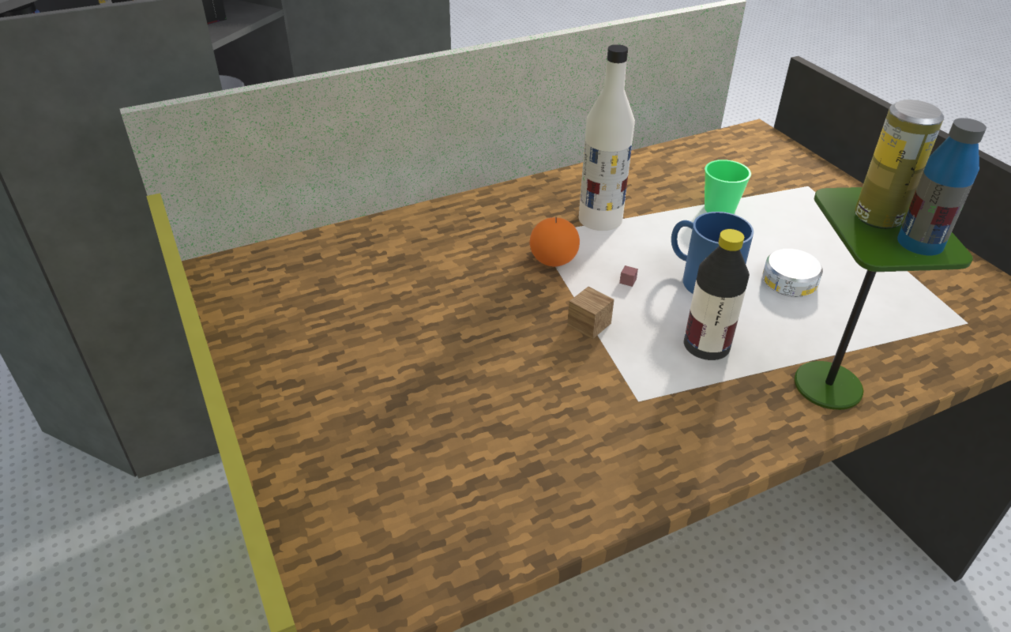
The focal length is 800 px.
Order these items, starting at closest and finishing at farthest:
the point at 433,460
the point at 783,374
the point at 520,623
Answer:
the point at 433,460, the point at 783,374, the point at 520,623

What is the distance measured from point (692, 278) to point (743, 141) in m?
0.53

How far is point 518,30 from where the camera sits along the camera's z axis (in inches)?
154.74

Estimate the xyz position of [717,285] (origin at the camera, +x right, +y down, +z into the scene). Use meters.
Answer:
(0.274, -0.039, 1.035)

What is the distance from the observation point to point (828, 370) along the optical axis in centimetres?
109.2

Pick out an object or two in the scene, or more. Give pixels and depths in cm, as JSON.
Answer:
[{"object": "can", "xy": [792, 272], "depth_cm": 121.5}, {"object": "bottle", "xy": [943, 189], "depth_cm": 81.4}]

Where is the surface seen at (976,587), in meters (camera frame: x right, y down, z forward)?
(0.958, 0.551, 1.627)

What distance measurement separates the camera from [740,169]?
138.7 cm

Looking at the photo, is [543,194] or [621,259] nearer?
[621,259]

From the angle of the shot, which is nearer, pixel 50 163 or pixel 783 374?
pixel 783 374

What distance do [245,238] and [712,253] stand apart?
0.85m

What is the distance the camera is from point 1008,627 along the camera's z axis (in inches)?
61.46

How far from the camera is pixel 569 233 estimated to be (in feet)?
4.06

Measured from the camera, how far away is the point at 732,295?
104.3cm

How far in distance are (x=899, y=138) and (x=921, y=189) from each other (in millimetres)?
58

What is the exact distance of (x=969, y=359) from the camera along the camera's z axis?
3.687 feet

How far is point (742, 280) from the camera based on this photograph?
1.04 meters

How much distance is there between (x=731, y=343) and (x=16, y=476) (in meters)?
1.62
